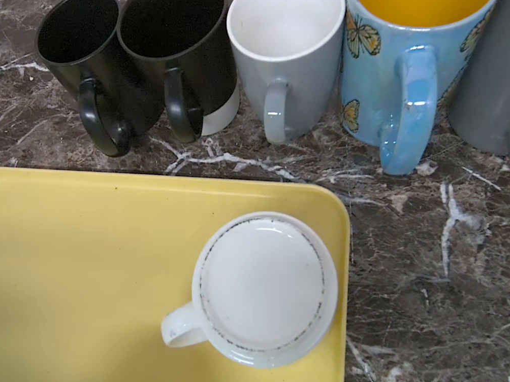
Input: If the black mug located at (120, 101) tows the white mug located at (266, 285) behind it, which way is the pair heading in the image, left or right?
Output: left
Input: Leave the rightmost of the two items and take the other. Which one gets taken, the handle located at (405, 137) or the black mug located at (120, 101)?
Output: the black mug
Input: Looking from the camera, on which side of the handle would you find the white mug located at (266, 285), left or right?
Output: left
